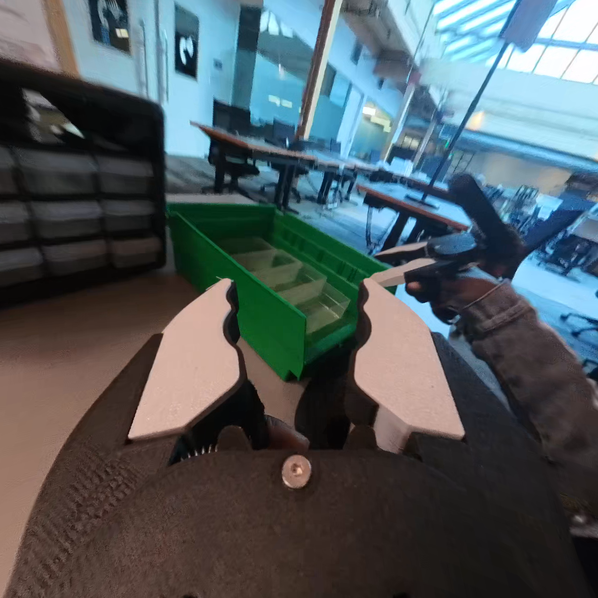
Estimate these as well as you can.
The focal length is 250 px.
[request] How far off is the surface at (18, 190) from the surface at (81, 171), in millimeters? Leave out the unit.
[reply] 54
[request] The surface at (498, 336) closer than 100mm to the lens? (yes/no)
[reply] No.
[request] Give me the depth of the surface at (18, 190). (in millimeters) Leave out the unit.
[reply] 233
[request] Which is further off, the surface at (355, 270) or the surface at (299, 194)?
[reply] surface at (299, 194)
